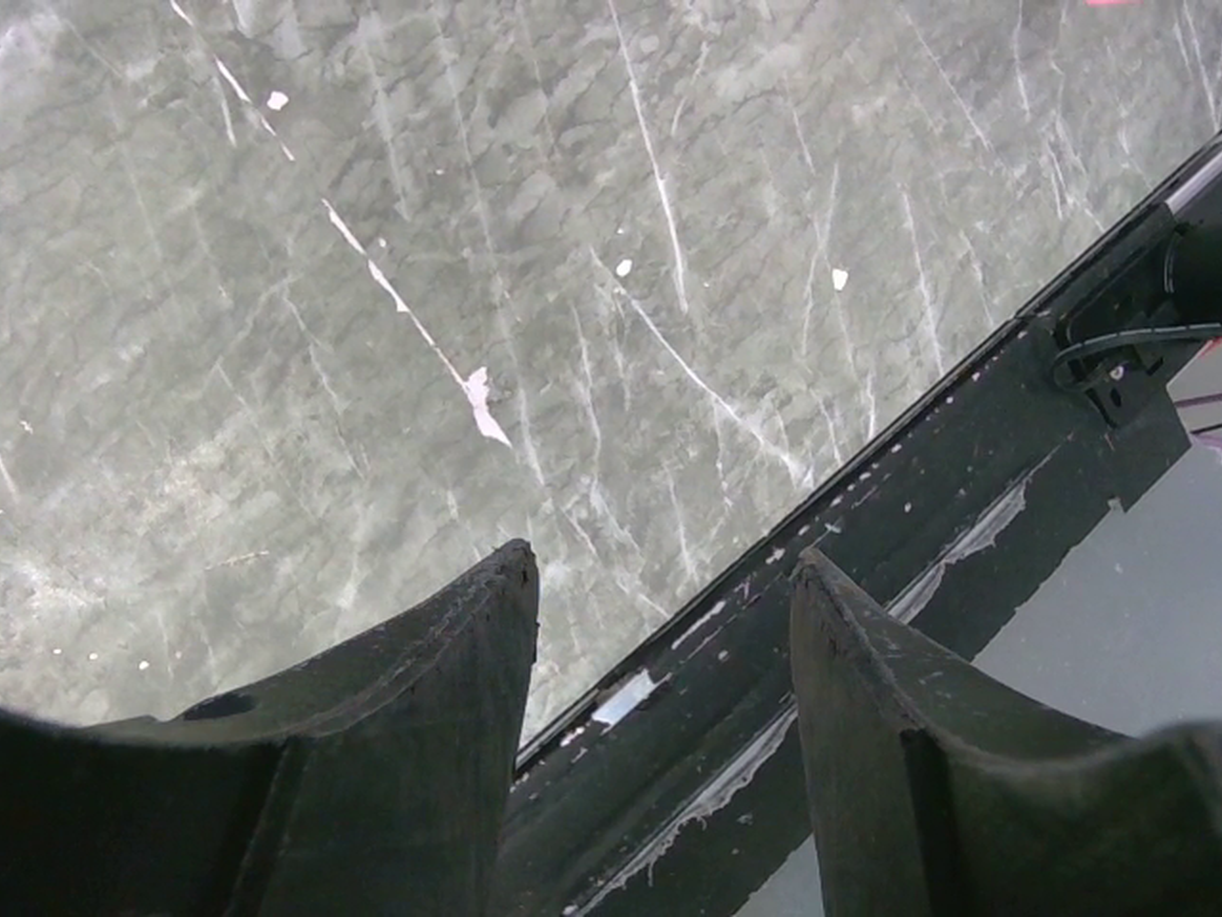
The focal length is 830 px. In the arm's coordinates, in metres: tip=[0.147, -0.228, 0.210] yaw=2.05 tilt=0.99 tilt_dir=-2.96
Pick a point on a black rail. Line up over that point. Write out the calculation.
Black rail: pixel (961, 497)
Going straight down, the gripper lands at: (485, 523)
Error right in the image ~ 0.236 m
Error up in the image ~ 0.012 m
Image right, in the arm's axes = (cos(yaw), sin(yaw)) = (cos(2.05), sin(2.05)) = (-0.461, 0.887)
Image up, in the arm's axes = (-sin(yaw), cos(yaw)) = (-0.887, -0.461)
Move = error right * image right + error up * image up = 0.236 * (-0.461, 0.887) + 0.012 * (-0.887, -0.461) = (-0.119, 0.204) m
New position = tip + move = (0.147, -0.228) + (-0.119, 0.204) = (0.028, -0.024) m
Distance to move = sqrt((-0.119)**2 + 0.204**2) = 0.236 m
Already lined up (within 0.02 m)? 0.236 >= 0.02, so no
